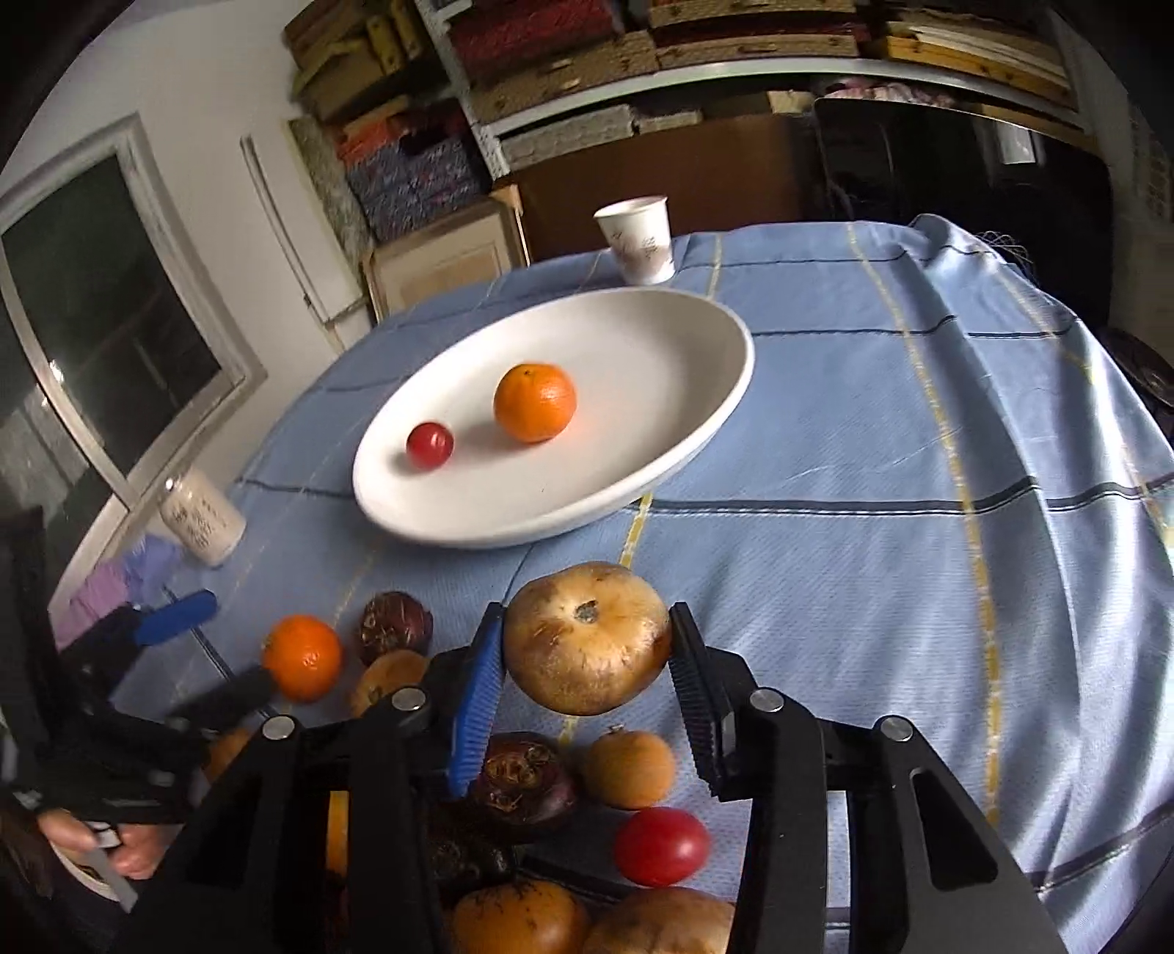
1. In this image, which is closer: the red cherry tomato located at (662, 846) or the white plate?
The red cherry tomato
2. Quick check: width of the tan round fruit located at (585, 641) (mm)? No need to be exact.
44mm
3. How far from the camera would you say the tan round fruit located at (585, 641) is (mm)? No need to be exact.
106mm
